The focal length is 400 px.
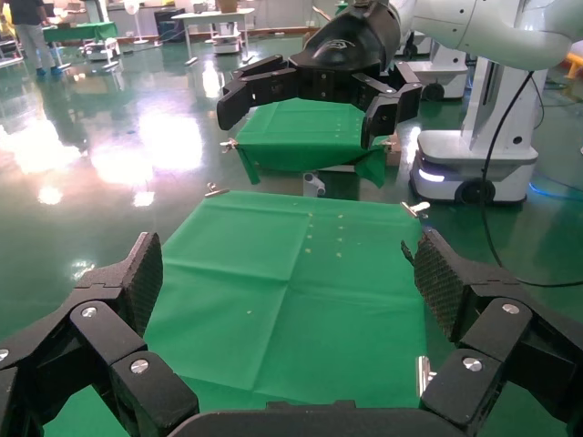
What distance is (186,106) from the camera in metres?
3.812

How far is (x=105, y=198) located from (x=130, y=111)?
1.642 m

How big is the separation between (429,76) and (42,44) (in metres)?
5.144

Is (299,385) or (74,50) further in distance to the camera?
(74,50)

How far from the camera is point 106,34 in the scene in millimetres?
5528

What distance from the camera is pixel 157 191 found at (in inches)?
93.84

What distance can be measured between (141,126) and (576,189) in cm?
309.7

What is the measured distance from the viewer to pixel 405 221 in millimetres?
1014

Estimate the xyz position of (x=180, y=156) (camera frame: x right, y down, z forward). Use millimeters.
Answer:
(-808, -454, 2838)

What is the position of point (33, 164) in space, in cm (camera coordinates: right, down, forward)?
(-181.3, -38.2, 264.3)

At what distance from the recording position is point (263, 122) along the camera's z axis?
5.183 ft

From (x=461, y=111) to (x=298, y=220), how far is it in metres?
3.269

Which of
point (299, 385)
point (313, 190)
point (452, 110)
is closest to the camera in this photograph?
point (299, 385)

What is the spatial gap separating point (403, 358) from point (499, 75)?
1.646 metres

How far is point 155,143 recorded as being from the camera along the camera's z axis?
9.888 feet

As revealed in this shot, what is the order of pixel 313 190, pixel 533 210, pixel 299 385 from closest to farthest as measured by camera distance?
pixel 299 385
pixel 313 190
pixel 533 210

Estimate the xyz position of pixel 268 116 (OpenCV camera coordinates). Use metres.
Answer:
(-0.100, -0.426, 1.650)

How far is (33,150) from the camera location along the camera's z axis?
9.290 ft

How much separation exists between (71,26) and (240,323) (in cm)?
622.4

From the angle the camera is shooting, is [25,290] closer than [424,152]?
Yes

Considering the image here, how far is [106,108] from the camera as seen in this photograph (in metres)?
3.662

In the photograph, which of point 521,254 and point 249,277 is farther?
point 521,254

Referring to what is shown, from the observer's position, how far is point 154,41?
655.7 centimetres
